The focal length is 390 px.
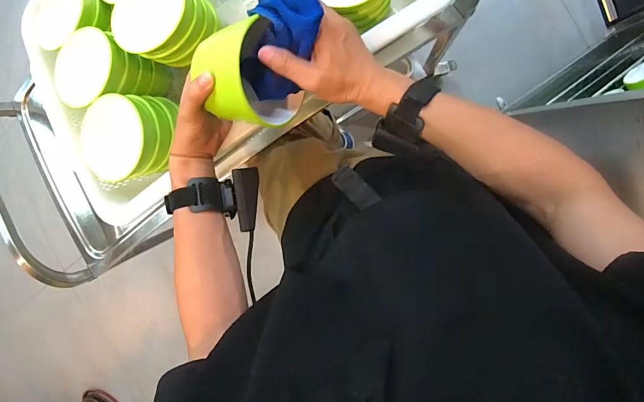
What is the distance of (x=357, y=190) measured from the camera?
0.40 meters

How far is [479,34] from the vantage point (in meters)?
1.09

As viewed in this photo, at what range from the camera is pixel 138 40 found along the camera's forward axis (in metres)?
0.41

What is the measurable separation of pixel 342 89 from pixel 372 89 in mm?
27

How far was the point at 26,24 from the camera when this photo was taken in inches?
17.26

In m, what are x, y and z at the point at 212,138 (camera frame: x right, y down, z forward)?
(-0.114, -0.065, 0.397)

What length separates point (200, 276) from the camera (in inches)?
14.25

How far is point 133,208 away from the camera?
457mm

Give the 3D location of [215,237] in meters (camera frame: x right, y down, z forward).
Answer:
(-0.105, 0.036, 0.377)

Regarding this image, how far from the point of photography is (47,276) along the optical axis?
572 mm

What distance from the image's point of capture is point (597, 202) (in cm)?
22.9

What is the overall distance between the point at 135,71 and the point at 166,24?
0.11m

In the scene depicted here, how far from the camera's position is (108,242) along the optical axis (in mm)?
639

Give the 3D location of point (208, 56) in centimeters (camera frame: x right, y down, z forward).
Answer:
(-10.1, -12.9, 32.3)

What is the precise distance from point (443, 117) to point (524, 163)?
0.269 ft

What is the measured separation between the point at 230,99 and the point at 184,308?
205mm
